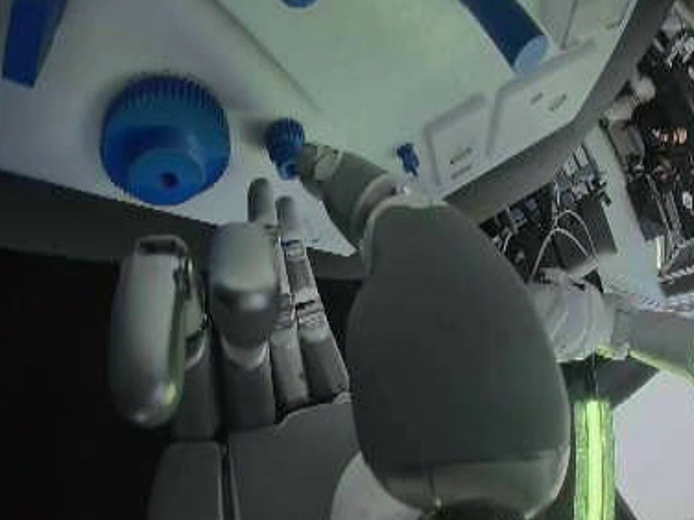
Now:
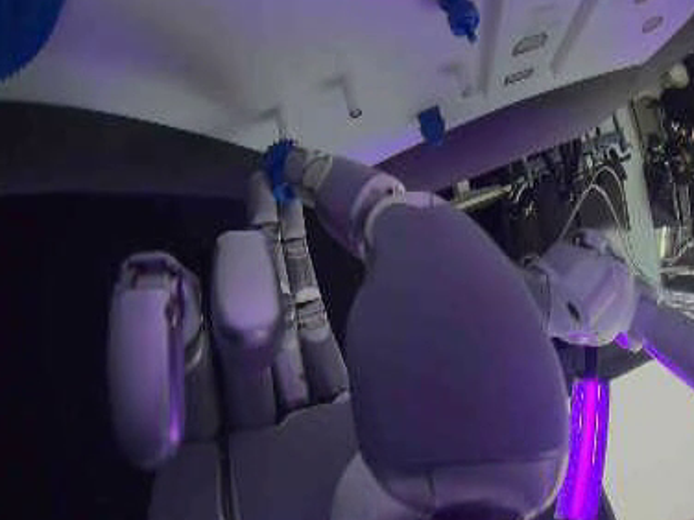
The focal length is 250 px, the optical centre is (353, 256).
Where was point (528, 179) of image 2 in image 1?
[513, 228]
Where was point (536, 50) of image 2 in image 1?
[468, 154]
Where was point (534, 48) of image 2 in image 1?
[466, 154]
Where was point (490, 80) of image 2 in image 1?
[441, 179]
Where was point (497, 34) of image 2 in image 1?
[436, 158]
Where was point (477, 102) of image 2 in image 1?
[437, 191]
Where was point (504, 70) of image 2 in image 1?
[449, 172]
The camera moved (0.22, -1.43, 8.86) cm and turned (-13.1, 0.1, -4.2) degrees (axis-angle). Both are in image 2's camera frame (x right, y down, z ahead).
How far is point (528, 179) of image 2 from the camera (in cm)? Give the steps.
Match in image 1: (513, 228)
Lens distortion: too large to triangulate
Depth by eye ~ 109.3 cm
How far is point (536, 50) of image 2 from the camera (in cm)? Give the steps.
Match in image 1: (468, 154)
Lens distortion: too large to triangulate
Depth by eye ~ 11.8 cm
